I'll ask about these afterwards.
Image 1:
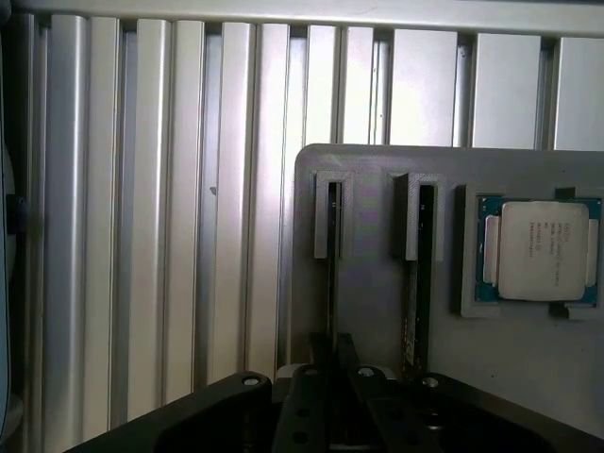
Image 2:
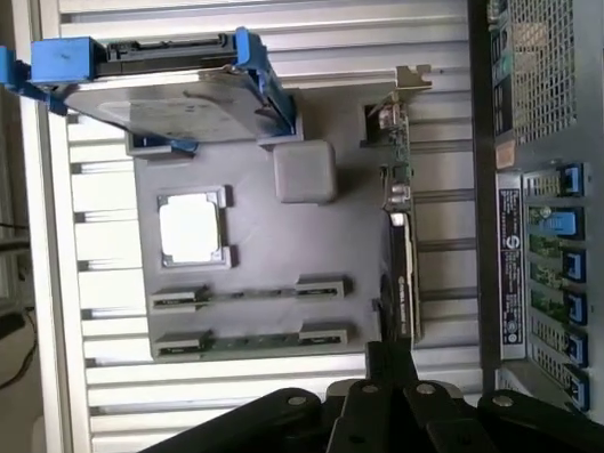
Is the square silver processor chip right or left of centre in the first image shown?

right

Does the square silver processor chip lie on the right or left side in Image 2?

left

